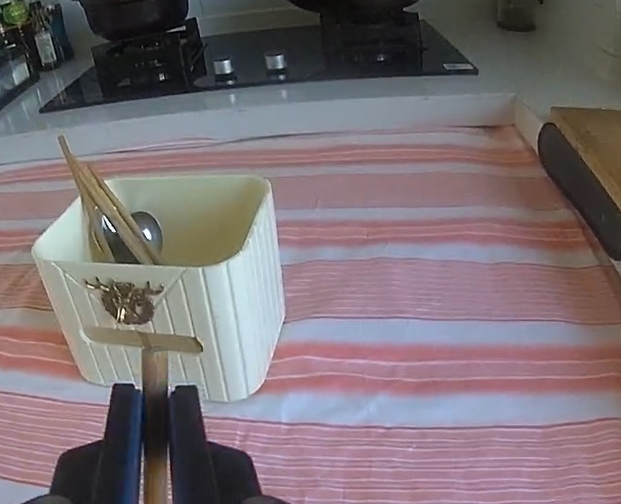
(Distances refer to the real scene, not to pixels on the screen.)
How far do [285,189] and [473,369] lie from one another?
0.350 metres

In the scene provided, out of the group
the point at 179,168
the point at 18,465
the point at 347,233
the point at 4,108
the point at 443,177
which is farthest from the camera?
the point at 4,108

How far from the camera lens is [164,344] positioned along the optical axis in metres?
0.379

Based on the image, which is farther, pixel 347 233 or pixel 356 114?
pixel 356 114

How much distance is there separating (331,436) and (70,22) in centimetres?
124.9

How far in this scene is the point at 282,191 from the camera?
67.2cm

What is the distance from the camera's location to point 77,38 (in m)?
1.242

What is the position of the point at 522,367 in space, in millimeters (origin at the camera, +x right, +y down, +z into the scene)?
(173, 88, 415)

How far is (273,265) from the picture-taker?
0.430 m

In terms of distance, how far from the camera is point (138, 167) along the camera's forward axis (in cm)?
75.9

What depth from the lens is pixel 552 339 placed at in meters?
0.437

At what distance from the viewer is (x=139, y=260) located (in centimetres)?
43.0

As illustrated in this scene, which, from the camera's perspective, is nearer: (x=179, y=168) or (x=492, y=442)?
(x=492, y=442)

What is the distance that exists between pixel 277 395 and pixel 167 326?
0.101 m

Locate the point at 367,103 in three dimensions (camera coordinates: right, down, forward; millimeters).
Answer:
(88, -208, 778)

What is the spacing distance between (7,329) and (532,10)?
46.14 inches

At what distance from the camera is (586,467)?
334mm

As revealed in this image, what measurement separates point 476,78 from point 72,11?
980 mm

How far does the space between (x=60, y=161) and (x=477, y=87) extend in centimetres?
65.6

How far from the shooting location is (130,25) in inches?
37.19

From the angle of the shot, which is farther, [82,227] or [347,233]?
[347,233]

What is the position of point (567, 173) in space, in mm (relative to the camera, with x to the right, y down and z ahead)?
(304, -86, 593)

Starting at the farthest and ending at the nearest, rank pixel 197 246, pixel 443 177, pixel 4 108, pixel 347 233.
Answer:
pixel 4 108 > pixel 443 177 > pixel 347 233 > pixel 197 246
